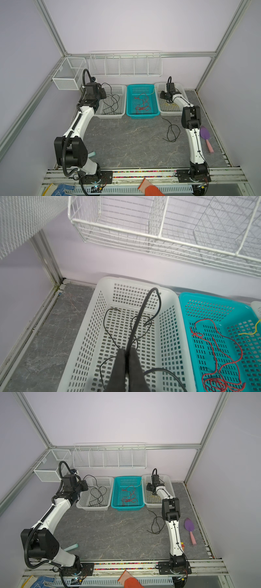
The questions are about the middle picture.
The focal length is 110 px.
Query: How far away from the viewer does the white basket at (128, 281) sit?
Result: About 36.9 cm
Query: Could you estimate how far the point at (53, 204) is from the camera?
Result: About 17.5 cm
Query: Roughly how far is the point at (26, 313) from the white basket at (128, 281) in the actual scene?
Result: About 36.1 cm
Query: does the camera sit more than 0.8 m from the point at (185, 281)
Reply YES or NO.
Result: NO
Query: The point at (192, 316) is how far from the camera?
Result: About 43.8 cm
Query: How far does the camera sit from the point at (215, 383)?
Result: About 33.6 cm
